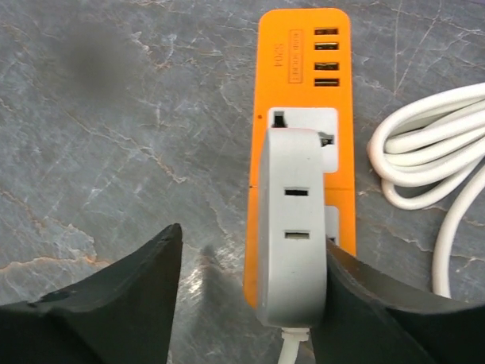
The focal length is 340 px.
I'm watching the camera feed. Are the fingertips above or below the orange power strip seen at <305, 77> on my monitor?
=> Below
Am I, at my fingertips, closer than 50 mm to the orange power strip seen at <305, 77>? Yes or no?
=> No
